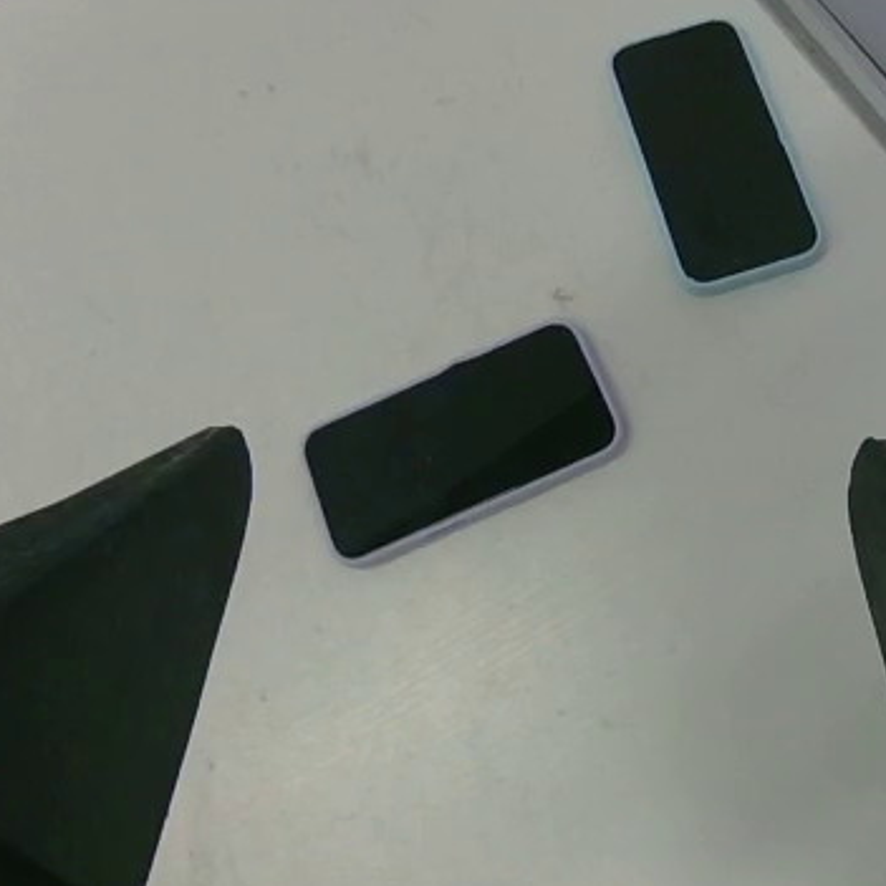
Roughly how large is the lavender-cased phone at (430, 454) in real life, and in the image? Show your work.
True span ≈ 14.8 cm
Endpoints: (320, 504), (600, 380)
Span in pixels = √((600 − 320)² + (504 − 380)²) = 306 px
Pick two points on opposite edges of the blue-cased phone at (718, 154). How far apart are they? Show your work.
True span ≈ 7.0 cm
Endpoints: (650, 179), (779, 133)
Span in pixels = √((779 − 650)² + (179 − 133)²) = 137 px
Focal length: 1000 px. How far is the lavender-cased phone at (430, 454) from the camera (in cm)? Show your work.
Distance from the camera = focal length × true span ÷ span in pixels = 1000 × 14.8 ÷ 306 = 48.4 cm
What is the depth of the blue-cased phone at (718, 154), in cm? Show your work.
Distance from the camera = focal length × true span ÷ span in pixels = 1000 × 7.0 ÷ 137 = 51.1 cm
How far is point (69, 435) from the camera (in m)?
0.514
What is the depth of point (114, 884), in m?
0.106
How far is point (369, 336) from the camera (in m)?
0.512
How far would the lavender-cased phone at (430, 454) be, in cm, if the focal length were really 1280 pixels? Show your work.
Distance from the camera = focal length × true span ÷ span in pixels = 1280 × 14.8 ÷ 306 = 61.9 cm
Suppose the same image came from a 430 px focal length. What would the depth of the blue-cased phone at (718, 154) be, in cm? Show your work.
Distance from the camera = focal length × true span ÷ span in pixels = 430 × 7.0 ÷ 137 = 22.0 cm
